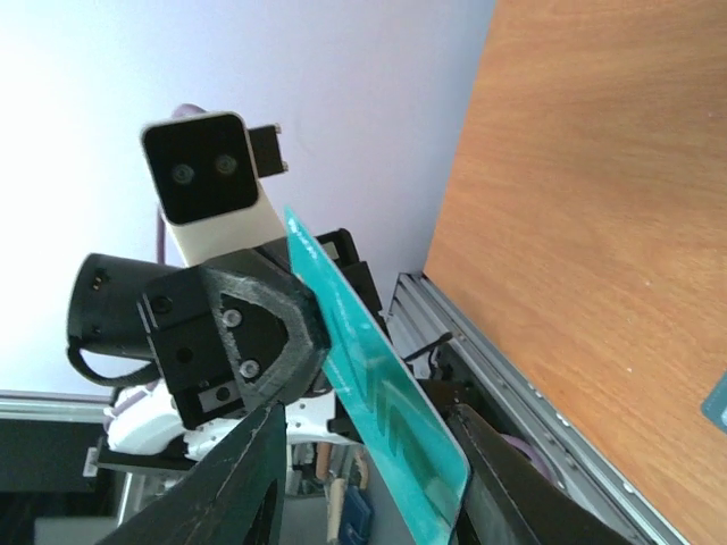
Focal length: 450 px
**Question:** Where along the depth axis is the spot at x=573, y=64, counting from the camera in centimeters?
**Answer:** Estimated at 40.6 cm.

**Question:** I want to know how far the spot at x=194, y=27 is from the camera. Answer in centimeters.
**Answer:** It's roughly 56.4 cm from the lens.

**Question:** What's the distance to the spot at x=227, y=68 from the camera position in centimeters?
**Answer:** Around 59.1 cm.

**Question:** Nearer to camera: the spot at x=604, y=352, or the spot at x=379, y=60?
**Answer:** The spot at x=604, y=352 is closest.

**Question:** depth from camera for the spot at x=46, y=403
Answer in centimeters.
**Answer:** 68.8 cm, roughly.

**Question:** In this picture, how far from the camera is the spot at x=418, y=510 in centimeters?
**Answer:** Estimated at 9.7 cm.

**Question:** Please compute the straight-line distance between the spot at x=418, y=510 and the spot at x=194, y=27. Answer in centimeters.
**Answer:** It comes to 63.1 cm.

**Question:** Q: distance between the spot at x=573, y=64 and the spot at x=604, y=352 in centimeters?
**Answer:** It's about 26.2 cm.

